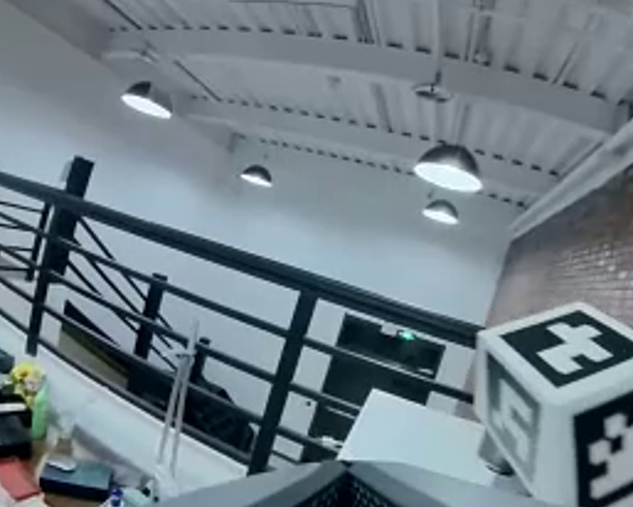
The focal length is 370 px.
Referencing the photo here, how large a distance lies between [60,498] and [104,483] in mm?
164

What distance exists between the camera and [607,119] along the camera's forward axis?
2.39 metres

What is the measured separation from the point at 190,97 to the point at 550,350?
6.32m

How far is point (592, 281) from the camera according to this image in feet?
7.69

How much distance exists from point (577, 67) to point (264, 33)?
276.1 cm

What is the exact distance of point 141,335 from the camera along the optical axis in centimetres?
477.5

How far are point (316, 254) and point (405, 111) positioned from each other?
2525mm

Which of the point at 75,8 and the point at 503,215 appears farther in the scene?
the point at 503,215

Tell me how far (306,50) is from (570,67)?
7.285ft

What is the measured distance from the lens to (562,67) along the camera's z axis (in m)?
2.37

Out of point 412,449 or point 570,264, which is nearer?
point 412,449

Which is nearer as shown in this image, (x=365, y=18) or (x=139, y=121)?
(x=365, y=18)

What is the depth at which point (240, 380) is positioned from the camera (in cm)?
622.6

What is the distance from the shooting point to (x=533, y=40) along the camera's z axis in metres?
2.26

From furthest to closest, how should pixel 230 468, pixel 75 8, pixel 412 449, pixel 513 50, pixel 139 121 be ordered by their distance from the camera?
pixel 139 121
pixel 75 8
pixel 513 50
pixel 230 468
pixel 412 449

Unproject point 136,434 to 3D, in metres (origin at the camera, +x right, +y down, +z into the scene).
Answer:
(-0.805, 0.783, 1.456)

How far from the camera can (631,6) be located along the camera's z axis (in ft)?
4.66

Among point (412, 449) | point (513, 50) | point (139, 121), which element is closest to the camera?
point (412, 449)

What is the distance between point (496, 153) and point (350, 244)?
2450 millimetres

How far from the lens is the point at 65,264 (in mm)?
3274

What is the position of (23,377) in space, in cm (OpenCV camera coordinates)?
(-137.1, 55.0, 144.3)

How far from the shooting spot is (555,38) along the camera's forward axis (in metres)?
2.14

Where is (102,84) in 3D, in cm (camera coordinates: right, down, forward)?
(-272.0, -215.7, 424.6)
